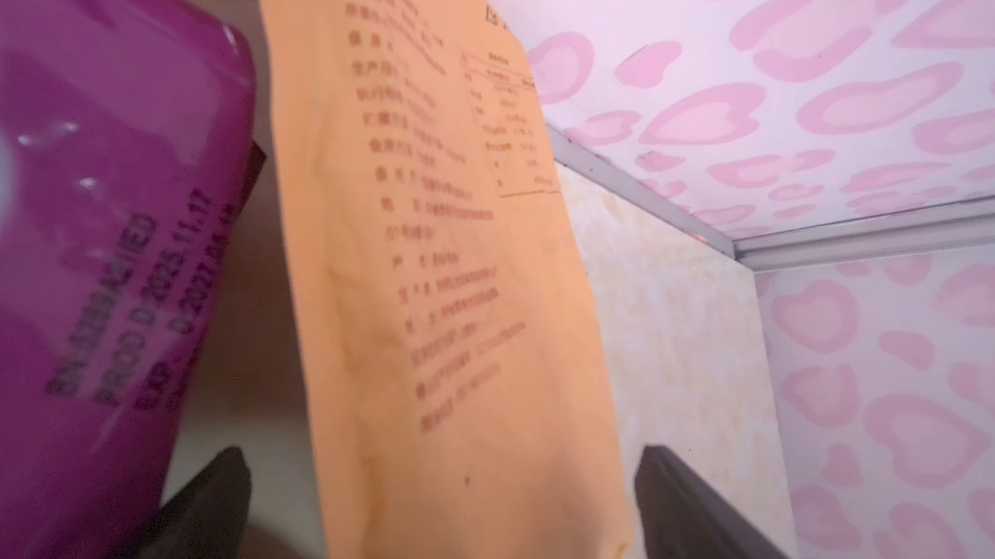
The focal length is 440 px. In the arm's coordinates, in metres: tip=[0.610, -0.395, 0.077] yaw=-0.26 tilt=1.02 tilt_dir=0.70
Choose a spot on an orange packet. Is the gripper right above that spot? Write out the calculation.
Orange packet: pixel (432, 100)
Going straight down, the gripper lands at: (306, 445)
Error right in the image ≈ -0.003 m
Error up in the image ≈ 0.082 m
Image right, in the arm's axes = (cos(yaw), sin(yaw)) = (cos(-0.26), sin(-0.26)) = (0.966, -0.257)
Image up, in the arm's axes = (-sin(yaw), cos(yaw)) = (0.257, 0.966)
Move = error right × image right + error up × image up = -0.003 × (0.966, -0.257) + 0.082 × (0.257, 0.966) = (0.018, 0.080) m
Goal = tip + move = (0.610, -0.395) + (0.018, 0.080) = (0.628, -0.315) m
Length of the move = √(0.018² + 0.080²) = 0.082 m
Lined up (within 0.02 m)? 0.082 ≥ 0.02, so no
